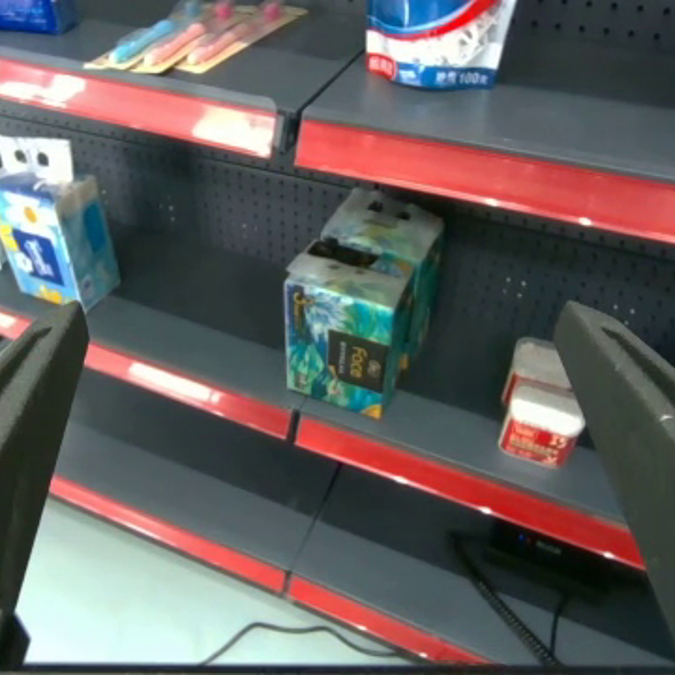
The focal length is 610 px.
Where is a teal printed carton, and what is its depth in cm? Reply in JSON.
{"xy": [344, 299], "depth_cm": 67.5}
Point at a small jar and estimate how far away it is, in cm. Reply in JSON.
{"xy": [544, 419], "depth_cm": 69.7}
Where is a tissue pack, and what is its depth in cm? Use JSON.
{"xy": [381, 225], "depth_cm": 76.2}
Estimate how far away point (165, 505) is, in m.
1.120
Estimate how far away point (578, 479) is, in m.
0.719
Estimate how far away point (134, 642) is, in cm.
106.4
